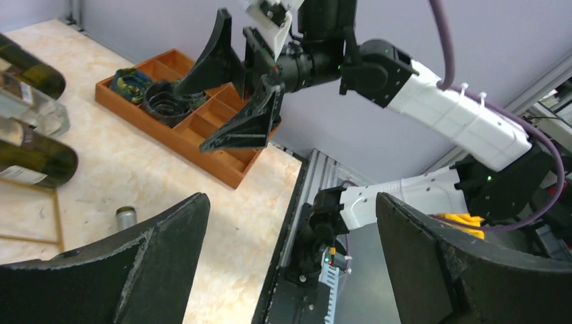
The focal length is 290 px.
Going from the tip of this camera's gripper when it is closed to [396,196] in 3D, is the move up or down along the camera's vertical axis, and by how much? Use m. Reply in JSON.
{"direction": "down", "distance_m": 0.035}

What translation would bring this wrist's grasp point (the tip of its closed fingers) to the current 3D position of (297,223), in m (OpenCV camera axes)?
(0.014, 0.117, 0.502)

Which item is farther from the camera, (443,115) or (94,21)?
(94,21)

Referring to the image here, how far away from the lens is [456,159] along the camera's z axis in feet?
2.54

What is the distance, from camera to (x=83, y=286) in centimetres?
6.1

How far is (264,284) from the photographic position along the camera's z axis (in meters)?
0.54

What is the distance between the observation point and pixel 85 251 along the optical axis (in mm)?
78

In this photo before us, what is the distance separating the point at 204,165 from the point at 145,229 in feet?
1.77

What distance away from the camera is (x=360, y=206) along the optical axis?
49.8 cm

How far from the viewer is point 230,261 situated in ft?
1.72

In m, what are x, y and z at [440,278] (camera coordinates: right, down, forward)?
(0.044, 0.034, 0.085)

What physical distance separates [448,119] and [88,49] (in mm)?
784

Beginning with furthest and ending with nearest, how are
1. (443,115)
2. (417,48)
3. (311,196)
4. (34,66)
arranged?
(311,196) > (417,48) > (34,66) > (443,115)

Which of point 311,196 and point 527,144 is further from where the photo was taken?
point 311,196

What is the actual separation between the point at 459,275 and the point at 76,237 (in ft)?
1.69

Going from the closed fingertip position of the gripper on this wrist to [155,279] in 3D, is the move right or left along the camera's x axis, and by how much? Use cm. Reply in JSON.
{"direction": "left", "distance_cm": 4.4}

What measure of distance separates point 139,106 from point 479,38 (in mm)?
716

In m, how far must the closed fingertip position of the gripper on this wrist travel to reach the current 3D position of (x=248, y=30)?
0.26

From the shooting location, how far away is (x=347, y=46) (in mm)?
344

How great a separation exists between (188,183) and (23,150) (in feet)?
0.85

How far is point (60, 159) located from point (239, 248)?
0.32 m

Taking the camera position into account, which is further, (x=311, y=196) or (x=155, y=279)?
(x=311, y=196)

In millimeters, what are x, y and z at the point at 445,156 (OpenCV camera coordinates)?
(417, -15, 781)

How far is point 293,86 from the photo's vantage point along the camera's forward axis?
0.36 meters

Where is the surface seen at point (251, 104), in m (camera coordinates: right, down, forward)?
(-0.041, -0.061, 0.311)

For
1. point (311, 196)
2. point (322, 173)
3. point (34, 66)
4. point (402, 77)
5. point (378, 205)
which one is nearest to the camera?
point (378, 205)

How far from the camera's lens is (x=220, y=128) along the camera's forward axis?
327mm
